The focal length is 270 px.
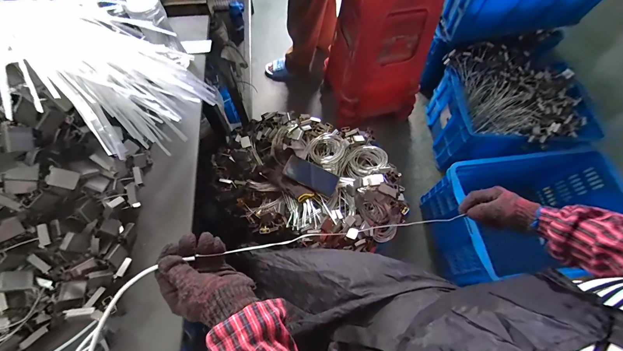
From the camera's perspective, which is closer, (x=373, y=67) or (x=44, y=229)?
(x=44, y=229)

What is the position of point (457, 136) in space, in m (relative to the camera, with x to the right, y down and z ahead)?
(0.649, -0.175, 1.194)

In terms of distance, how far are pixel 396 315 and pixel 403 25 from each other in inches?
39.43

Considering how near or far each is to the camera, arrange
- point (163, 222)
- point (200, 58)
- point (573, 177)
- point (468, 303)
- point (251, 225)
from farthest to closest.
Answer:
point (573, 177) > point (251, 225) > point (200, 58) > point (163, 222) > point (468, 303)

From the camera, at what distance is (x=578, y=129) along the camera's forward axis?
1220mm

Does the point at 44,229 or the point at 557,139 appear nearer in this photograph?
the point at 44,229

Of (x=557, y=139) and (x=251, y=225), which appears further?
(x=557, y=139)

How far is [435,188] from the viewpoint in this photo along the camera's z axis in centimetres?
116.5

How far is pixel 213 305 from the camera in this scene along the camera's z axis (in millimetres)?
332

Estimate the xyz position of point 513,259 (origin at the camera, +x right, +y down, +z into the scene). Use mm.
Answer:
(840, 351, 1121)

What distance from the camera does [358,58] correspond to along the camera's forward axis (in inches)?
44.56

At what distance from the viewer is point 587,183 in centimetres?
126.5

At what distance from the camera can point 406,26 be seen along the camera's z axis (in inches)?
39.72

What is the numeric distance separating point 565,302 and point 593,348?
38 mm

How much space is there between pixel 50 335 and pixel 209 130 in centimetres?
72.5

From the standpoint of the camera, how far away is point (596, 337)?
0.634 feet

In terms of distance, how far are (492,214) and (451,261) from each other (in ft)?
2.082

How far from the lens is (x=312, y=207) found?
776mm

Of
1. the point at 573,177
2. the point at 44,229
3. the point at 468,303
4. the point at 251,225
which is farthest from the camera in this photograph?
the point at 573,177

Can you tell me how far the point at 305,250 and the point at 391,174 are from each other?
38.7 centimetres

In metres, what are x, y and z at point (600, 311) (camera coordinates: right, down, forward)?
(0.214, 0.101, 0.199)

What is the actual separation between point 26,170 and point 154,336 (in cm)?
31.1

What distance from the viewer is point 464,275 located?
1.020 m
